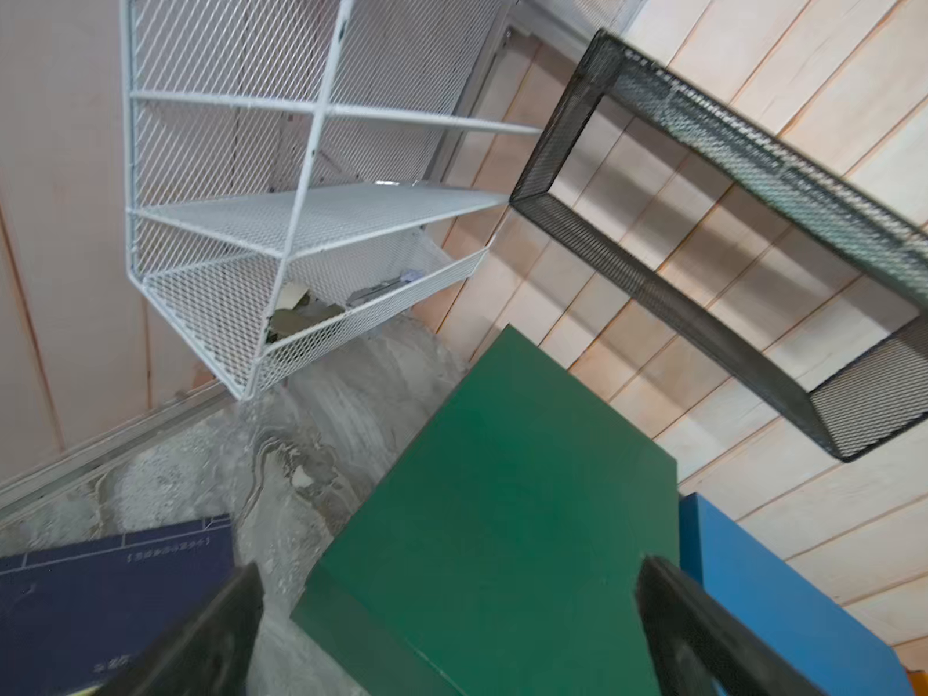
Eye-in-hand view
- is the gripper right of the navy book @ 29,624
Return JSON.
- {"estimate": true}
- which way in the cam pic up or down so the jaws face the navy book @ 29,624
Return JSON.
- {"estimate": "down"}
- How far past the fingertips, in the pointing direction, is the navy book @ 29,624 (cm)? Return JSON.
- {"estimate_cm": 7.7}
